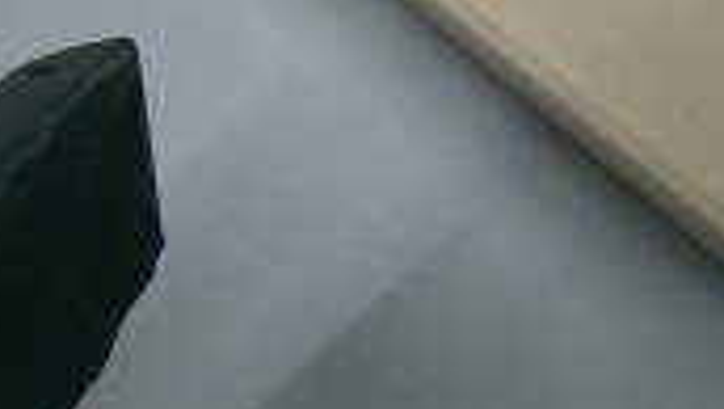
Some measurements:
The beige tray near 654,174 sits 4.5 inches from the camera.
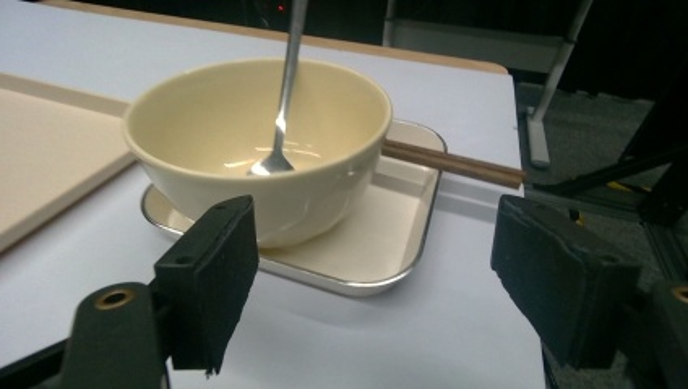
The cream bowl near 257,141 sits 8.8 inches from the camera.
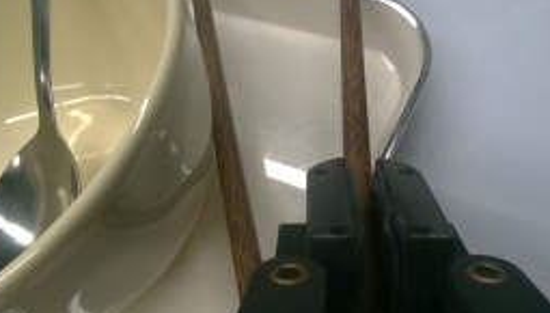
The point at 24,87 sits 6.4 inches from the camera.
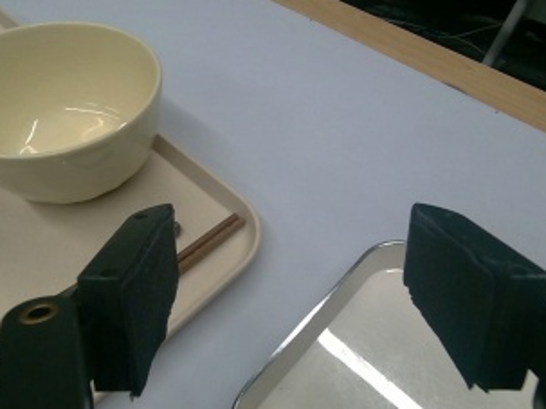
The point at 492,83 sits 15.6 inches from the camera.
